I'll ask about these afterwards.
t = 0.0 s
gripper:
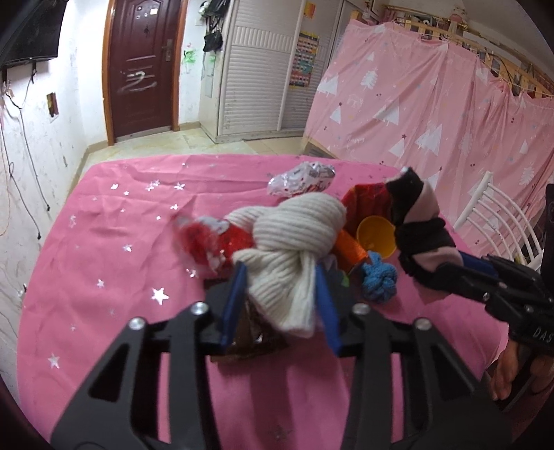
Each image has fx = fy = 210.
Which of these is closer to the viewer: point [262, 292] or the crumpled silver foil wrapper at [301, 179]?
point [262, 292]
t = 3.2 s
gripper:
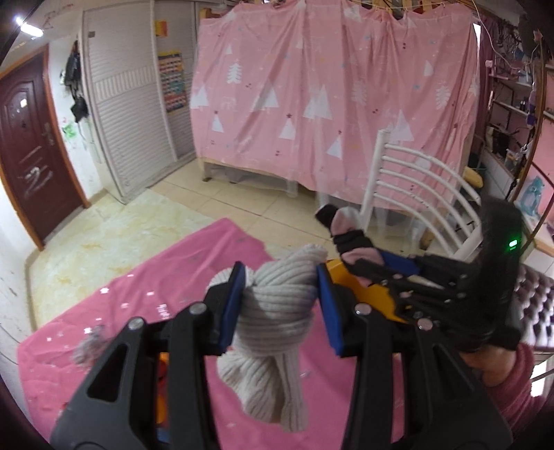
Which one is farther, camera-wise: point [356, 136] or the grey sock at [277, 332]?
point [356, 136]
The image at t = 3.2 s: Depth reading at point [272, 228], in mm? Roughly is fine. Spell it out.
one thousand four hundred forty-four millimetres
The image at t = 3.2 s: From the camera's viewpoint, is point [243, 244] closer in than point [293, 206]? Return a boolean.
true
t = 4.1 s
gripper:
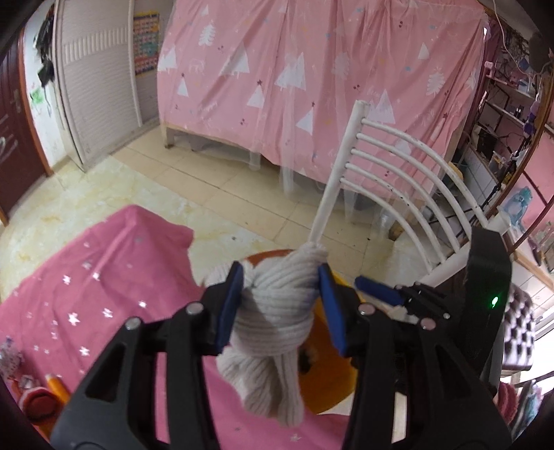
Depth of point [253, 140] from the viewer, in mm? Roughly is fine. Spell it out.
one thousand two hundred forty-one millimetres
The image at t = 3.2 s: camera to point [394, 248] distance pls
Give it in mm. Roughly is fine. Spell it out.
one thousand two hundred sixty-four millimetres
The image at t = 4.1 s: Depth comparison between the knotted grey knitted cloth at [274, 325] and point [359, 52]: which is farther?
point [359, 52]
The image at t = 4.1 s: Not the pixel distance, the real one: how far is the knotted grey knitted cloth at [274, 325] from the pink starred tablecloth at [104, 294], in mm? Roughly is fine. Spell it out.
one hundred eighty-three millimetres
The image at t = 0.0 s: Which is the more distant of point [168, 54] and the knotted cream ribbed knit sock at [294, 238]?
point [168, 54]
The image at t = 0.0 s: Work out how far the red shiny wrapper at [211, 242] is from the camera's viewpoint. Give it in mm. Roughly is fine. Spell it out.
one hundred twenty-five millimetres
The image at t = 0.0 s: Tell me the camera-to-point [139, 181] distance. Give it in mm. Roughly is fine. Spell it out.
two hundred twenty-three millimetres
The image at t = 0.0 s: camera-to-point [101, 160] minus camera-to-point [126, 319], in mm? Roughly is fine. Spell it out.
one thousand four hundred twenty-nine millimetres
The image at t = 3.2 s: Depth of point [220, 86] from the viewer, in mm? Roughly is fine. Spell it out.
one thousand three hundred thirty-eight millimetres
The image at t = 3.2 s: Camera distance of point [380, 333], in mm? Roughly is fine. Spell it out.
sixty-one millimetres
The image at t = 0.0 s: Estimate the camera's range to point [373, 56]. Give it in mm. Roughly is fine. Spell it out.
one thousand two hundred six millimetres
